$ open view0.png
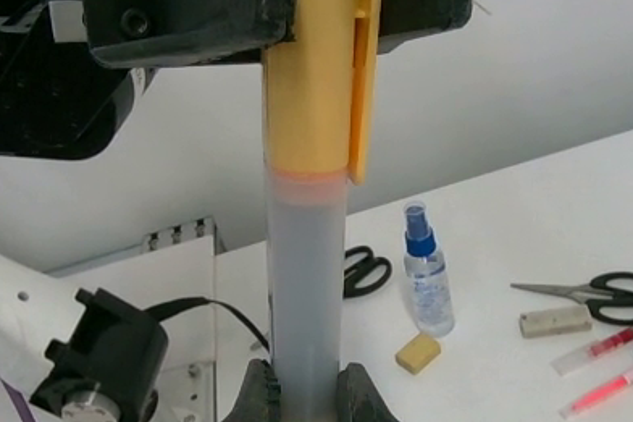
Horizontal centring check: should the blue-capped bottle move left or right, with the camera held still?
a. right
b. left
b. left
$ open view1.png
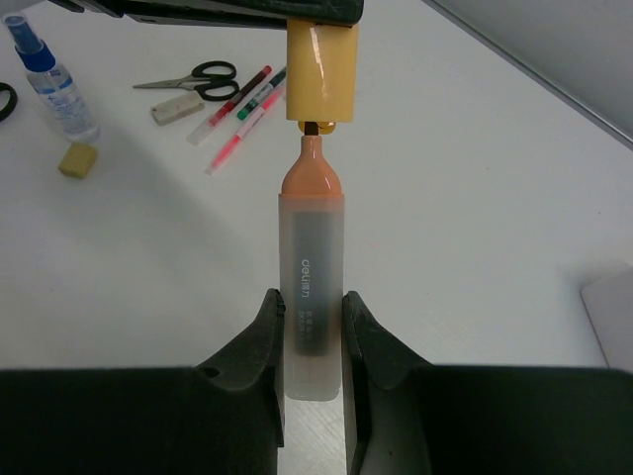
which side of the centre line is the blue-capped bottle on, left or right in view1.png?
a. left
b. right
a. left
